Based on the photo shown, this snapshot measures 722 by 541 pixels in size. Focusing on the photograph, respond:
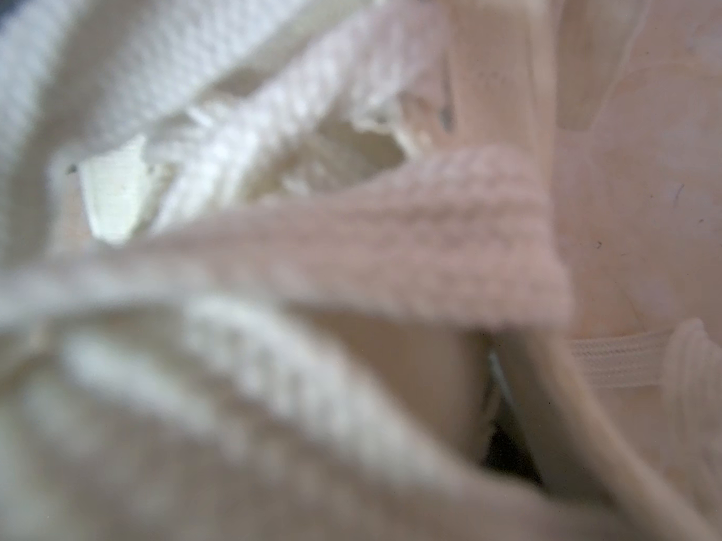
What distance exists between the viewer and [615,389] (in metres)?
0.124

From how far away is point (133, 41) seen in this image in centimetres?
5.0

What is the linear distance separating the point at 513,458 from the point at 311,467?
4.5 cm

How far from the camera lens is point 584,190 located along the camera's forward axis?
0.447ft

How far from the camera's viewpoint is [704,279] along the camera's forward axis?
0.371 feet

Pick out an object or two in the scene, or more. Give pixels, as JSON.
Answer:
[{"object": "laces", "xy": [616, 366]}]

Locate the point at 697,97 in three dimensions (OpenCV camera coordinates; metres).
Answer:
(0.130, -0.062, 0.119)

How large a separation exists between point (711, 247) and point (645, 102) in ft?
0.194

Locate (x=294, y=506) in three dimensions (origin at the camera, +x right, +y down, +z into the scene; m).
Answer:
(-0.009, 0.031, 0.053)

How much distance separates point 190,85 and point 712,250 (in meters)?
0.163

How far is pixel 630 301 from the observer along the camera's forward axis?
0.408ft

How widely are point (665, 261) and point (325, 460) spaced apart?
139mm

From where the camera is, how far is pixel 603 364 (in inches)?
5.00

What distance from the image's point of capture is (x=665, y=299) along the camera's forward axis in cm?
11.9

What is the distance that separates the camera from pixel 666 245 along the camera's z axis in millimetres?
120
